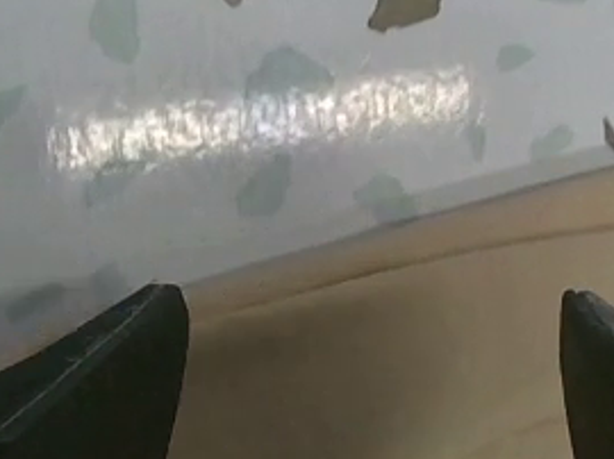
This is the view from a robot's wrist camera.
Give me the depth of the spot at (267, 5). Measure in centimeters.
The camera is 18.6 centimeters from the spot at (267, 5).
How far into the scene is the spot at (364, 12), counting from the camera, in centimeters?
Roughly 19.4 centimeters.
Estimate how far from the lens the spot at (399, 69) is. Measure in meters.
I'd estimate 0.197 meters.
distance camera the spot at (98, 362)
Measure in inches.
About 4.4 inches.
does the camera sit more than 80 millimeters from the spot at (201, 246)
yes
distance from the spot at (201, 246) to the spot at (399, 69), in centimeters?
About 5.9 centimeters, straight-line.
